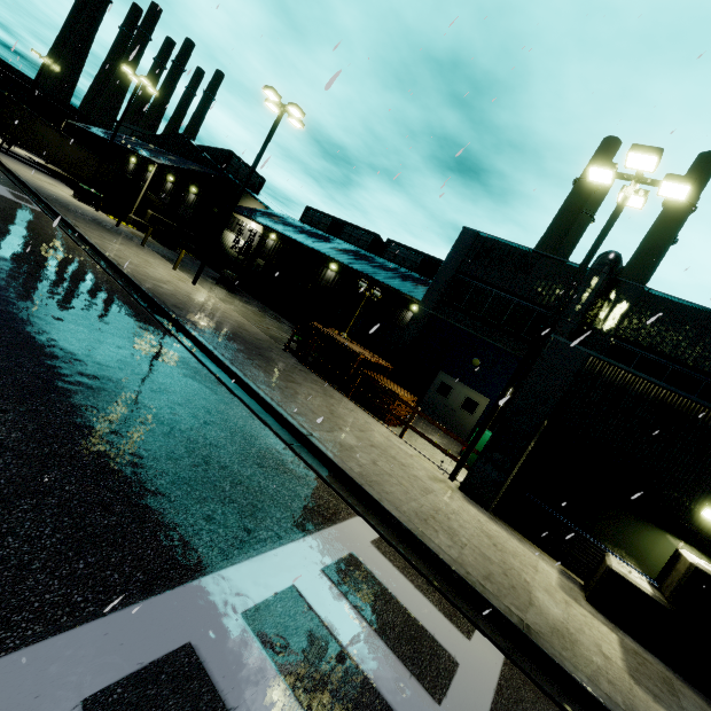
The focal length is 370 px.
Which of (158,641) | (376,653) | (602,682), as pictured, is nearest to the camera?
(158,641)

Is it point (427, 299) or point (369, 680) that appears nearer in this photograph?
point (369, 680)

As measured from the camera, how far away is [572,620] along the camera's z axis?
6.69 metres

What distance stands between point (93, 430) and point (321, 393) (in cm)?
755

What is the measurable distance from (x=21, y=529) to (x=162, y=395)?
378 centimetres

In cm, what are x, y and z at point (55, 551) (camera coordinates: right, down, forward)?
(-266, 174, 330)

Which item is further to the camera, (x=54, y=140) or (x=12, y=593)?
(x=54, y=140)

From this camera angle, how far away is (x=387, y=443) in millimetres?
10888

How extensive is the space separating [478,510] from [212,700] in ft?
26.6

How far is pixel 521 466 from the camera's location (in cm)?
993

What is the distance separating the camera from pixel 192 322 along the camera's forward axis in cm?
1179

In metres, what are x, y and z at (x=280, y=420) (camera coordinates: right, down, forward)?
(-1.72, 1.49, 8.46)

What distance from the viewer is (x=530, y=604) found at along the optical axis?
6407 mm

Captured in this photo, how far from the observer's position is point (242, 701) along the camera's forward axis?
2.99m

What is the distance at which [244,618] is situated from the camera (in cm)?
366

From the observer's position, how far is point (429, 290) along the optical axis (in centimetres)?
2063

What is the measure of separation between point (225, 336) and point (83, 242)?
8.42 m

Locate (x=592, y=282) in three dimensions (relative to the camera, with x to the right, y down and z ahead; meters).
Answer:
(10.27, -3.16, 15.81)

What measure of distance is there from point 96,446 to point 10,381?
64.2 inches

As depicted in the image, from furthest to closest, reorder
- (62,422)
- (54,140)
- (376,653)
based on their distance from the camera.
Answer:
(54,140), (62,422), (376,653)

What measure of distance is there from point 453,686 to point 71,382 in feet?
22.0

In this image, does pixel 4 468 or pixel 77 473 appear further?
pixel 77 473

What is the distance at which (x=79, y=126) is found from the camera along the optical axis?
38.7 m
